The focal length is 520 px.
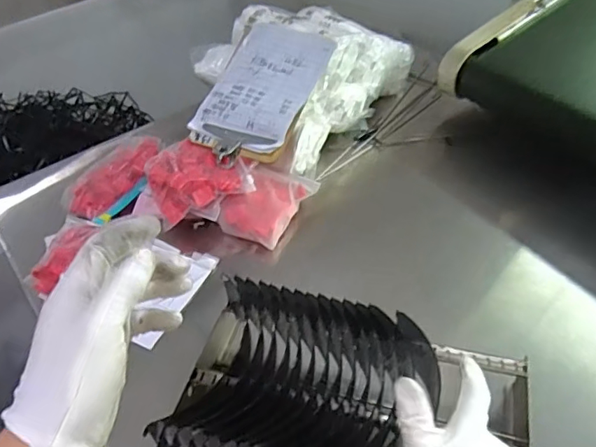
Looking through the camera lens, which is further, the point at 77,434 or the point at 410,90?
the point at 410,90

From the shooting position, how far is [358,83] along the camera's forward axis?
2.766ft

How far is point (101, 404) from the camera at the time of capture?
0.954ft

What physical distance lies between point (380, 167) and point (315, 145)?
11.4cm

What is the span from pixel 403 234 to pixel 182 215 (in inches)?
12.00

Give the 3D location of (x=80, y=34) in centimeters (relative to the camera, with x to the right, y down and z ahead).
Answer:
(-65.4, -56.9, 153.8)

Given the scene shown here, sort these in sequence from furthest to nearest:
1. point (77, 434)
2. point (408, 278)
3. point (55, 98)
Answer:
point (55, 98) → point (408, 278) → point (77, 434)

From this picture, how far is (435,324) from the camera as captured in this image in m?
0.610

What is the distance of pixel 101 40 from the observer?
5.185ft

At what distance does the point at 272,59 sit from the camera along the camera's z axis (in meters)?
0.752

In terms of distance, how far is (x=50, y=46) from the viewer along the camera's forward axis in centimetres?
147.4

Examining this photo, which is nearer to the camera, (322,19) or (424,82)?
(322,19)

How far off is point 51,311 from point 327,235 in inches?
18.68

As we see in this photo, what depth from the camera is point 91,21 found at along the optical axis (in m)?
1.562

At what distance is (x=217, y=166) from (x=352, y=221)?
0.207 metres

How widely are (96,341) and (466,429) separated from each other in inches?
9.84

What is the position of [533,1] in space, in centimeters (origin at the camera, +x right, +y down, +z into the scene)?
(38.2, -36.1, 84.7)

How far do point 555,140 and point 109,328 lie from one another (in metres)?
0.666

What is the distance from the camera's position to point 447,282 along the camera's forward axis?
0.658 m

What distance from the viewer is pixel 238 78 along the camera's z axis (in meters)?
0.751

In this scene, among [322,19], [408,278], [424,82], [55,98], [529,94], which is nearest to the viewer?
[408,278]

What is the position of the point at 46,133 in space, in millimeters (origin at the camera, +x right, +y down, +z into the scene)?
(-619, -222, 1261)

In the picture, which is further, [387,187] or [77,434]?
[387,187]
